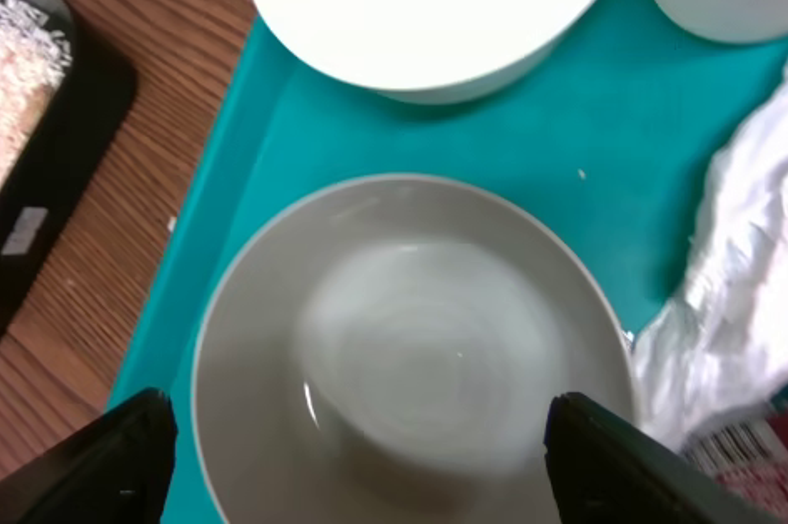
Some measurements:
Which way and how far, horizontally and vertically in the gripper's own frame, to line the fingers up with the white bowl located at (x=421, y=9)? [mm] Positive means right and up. (+18, +62)
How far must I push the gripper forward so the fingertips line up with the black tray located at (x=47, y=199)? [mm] 134
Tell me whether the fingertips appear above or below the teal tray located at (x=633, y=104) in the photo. below
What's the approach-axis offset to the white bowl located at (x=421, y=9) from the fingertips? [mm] 103
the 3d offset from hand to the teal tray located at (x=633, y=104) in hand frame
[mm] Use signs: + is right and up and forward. (+91, +32, +109)
